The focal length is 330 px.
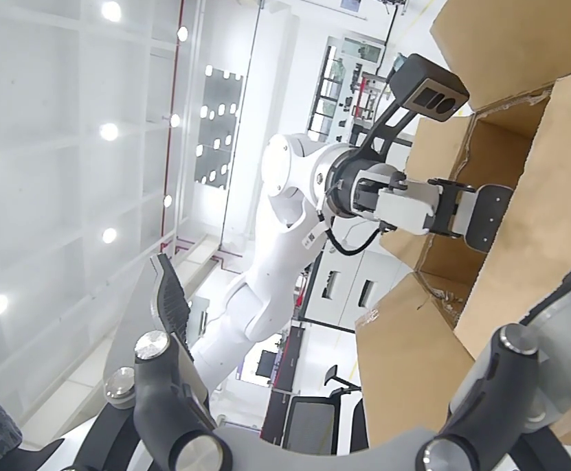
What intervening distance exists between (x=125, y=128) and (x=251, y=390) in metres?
4.053

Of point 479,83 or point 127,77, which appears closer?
point 479,83

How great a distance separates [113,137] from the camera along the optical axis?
4495 mm

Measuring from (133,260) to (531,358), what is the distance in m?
5.958

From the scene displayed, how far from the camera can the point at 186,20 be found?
486.0 centimetres

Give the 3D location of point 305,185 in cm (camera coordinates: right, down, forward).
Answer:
(2.0, -4.5, 35.9)

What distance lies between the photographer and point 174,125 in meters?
5.406

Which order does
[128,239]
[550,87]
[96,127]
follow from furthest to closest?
[128,239]
[96,127]
[550,87]

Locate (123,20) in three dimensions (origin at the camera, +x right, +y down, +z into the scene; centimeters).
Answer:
(-193.4, -249.7, 400.6)

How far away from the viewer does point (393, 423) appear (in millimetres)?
282

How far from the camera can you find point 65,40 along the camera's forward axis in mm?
3537

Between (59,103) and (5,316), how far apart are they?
7.743 ft

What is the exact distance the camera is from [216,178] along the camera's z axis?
5944 mm

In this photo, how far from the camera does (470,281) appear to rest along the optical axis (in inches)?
17.63

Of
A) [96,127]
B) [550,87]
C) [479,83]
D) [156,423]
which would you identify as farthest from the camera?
[96,127]

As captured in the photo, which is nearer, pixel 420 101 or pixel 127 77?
pixel 420 101

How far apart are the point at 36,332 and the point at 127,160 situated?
2360mm

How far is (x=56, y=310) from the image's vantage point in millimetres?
4551

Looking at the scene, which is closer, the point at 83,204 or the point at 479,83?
the point at 479,83

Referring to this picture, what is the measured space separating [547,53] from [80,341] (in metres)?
5.855

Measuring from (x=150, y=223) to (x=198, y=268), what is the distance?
3.462 feet

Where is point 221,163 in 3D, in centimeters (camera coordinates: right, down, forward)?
(-109.1, -111.3, 581.5)

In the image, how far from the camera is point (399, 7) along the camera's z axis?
4.072 metres
